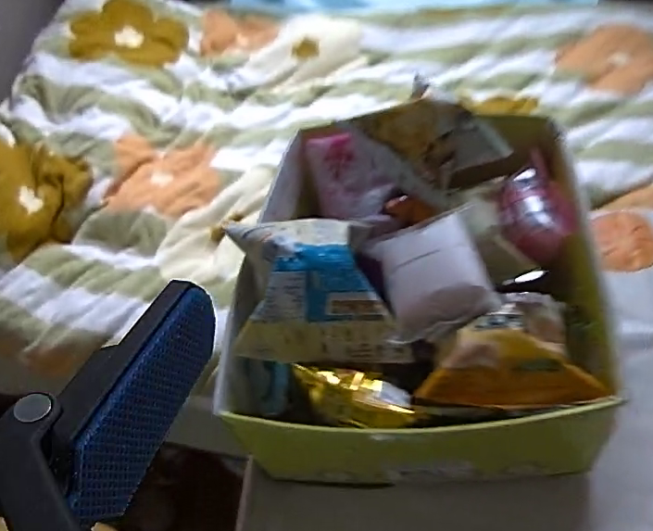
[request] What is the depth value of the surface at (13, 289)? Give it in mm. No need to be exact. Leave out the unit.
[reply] 838
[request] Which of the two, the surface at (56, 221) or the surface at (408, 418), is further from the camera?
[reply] surface at (56, 221)
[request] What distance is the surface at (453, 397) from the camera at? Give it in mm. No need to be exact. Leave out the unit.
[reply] 337
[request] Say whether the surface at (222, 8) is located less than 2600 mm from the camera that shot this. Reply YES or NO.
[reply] YES.
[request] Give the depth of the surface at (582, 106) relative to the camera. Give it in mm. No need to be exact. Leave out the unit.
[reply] 975
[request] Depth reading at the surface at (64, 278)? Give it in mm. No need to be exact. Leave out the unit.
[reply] 863
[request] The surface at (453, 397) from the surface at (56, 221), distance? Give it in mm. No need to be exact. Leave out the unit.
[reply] 837
